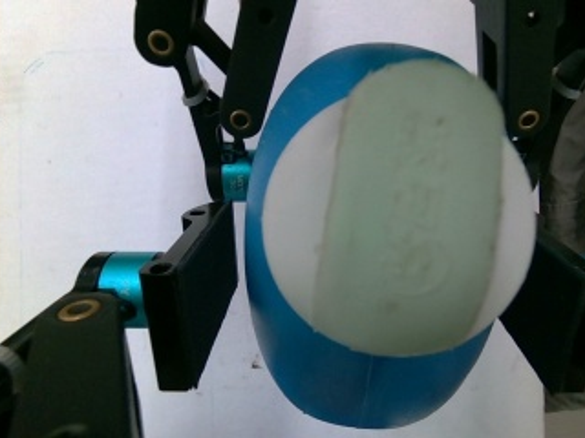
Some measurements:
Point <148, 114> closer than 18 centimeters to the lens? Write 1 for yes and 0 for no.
0
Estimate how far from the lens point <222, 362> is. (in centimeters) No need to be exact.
36
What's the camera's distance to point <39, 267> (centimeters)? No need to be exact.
39
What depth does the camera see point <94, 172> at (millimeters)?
382
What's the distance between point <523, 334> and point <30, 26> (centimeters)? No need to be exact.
48
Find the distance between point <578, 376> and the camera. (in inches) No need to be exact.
3
